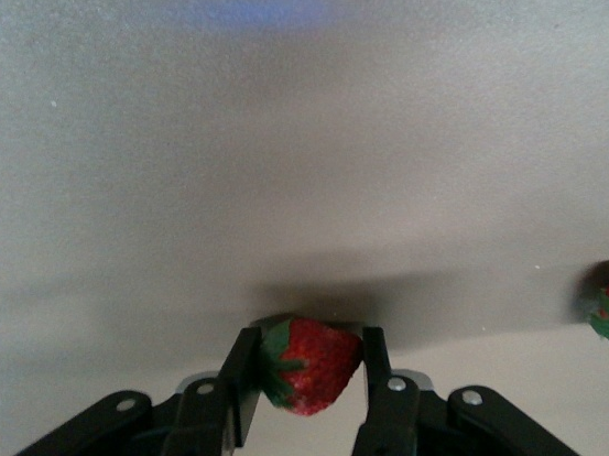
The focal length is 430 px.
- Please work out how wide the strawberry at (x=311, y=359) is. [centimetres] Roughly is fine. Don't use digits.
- Three centimetres.
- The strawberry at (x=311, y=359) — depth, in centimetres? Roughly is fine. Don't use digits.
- Fourteen centimetres.
